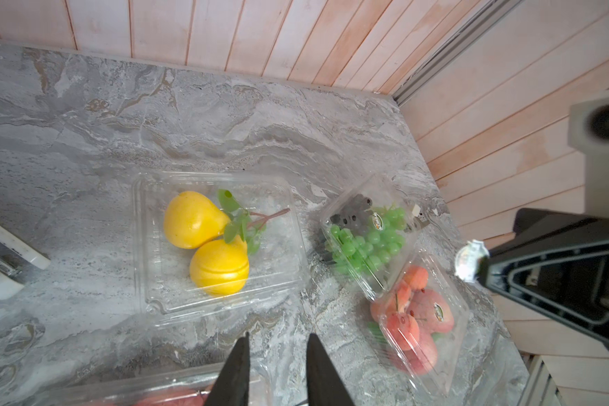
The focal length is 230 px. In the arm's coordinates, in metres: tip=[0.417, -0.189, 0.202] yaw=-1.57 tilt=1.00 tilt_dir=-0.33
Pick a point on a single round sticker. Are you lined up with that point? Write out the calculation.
Single round sticker: at (470, 260)
Where the gripper would land if it went straight down: (197, 338)
Offset right in the image ≈ 0.121 m
Offset up in the image ≈ 0.042 m
Image right, in the arm's axes = (cos(yaw), sin(yaw)) = (cos(-1.57), sin(-1.57)) = (0.001, -1.000)
Image up, in the arm's axes = (-sin(yaw), cos(yaw)) = (1.000, 0.001)
Move = offset right × image right + offset up × image up = 0.121 × (0.001, -1.000) + 0.042 × (1.000, 0.001) = (0.042, -0.121) m
Goal = tip + move = (0.417, -0.189) + (0.042, -0.121) = (0.459, -0.310) m
Distance to move = √(0.042² + (-0.121)²) = 0.128 m
Lined up (within 0.02 m)? 0.128 ≥ 0.02, so no
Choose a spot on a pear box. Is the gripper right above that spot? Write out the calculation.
Pear box: at (219, 245)
Where the gripper would land if it went straight down: (197, 338)
Offset right in the image ≈ 0.000 m
Offset up in the image ≈ 0.079 m
Image right, in the arm's axes = (cos(yaw), sin(yaw)) = (cos(-1.57), sin(-1.57)) = (0.001, -1.000)
Image up, in the arm's axes = (-sin(yaw), cos(yaw)) = (1.000, 0.001)
Move = offset right × image right + offset up × image up = 0.000 × (0.001, -1.000) + 0.079 × (1.000, 0.001) = (0.079, 0.000) m
Goal = tip + move = (0.417, -0.189) + (0.079, 0.000) = (0.496, -0.189) m
Distance to move = √(0.079² + 0.000²) = 0.079 m
Lined up (within 0.02 m)? 0.079 ≥ 0.02, so no
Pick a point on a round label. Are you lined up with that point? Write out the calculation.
Round label: at (439, 312)
Where the gripper would land if it went straight down: (197, 338)
Offset right in the image ≈ 0.312 m
Offset up in the image ≈ 0.030 m
Image right, in the arm's axes = (cos(yaw), sin(yaw)) = (cos(-1.57), sin(-1.57)) = (0.001, -1.000)
Image up, in the arm's axes = (-sin(yaw), cos(yaw)) = (1.000, 0.001)
Move = offset right × image right + offset up × image up = 0.312 × (0.001, -1.000) + 0.030 × (1.000, 0.001) = (0.030, -0.312) m
Goal = tip + move = (0.417, -0.189) + (0.030, -0.312) = (0.447, -0.501) m
Distance to move = √(0.030² + (-0.312)²) = 0.313 m
Lined up (within 0.02 m)? 0.313 ≥ 0.02, so no
